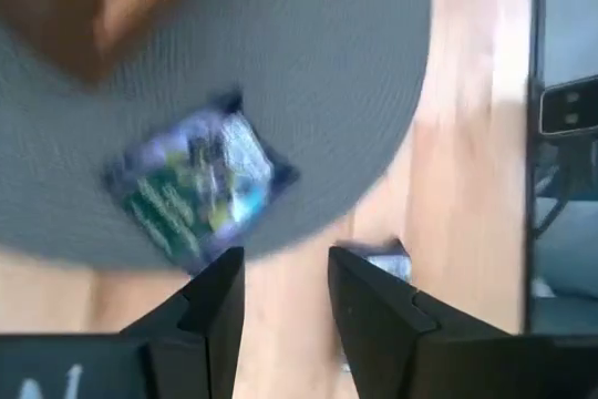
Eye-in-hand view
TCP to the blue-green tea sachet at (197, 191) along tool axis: 6cm
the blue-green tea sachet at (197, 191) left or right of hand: left
